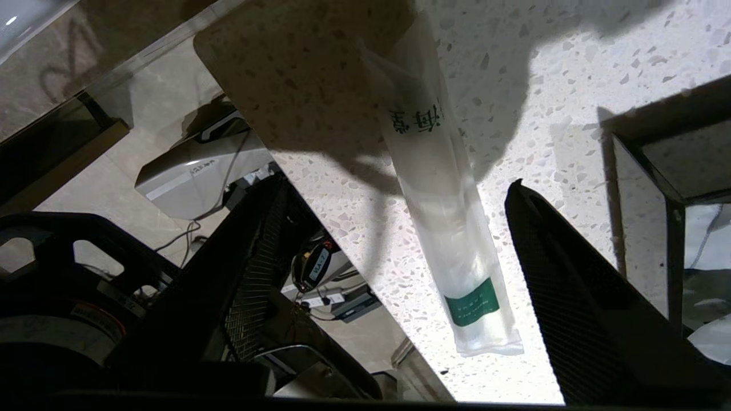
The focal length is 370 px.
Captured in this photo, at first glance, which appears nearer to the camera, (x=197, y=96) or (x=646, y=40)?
(x=646, y=40)

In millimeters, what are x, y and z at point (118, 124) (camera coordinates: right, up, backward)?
(-725, 251, -1065)

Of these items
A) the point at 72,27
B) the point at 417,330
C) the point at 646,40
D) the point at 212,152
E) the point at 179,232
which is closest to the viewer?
the point at 646,40

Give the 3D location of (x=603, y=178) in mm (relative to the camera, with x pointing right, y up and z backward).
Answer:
(104, 14, -163)

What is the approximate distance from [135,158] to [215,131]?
0.474 meters

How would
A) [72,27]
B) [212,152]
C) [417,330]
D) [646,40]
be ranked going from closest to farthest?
[646,40] → [417,330] → [72,27] → [212,152]

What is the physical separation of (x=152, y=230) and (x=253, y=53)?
1462mm

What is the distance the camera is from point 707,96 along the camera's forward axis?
13.8 centimetres

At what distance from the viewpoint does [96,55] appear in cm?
38.7

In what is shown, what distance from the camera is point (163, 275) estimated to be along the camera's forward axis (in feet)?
0.855

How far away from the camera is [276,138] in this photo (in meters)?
0.165

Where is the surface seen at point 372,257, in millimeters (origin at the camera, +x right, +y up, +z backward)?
(2, -26, -206)

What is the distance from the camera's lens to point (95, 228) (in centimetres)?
23.9

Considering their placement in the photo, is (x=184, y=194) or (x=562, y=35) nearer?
(x=562, y=35)

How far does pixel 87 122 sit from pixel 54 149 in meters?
0.118

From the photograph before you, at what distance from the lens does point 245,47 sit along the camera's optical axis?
0.142 meters

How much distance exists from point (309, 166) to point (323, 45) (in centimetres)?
5.4

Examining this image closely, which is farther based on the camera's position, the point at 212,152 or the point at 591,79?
the point at 212,152

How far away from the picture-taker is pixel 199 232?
136.9 cm

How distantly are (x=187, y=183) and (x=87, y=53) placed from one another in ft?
1.845

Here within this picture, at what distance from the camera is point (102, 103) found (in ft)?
3.452

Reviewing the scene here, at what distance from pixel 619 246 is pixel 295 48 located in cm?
18.0

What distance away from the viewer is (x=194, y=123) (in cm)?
108.6
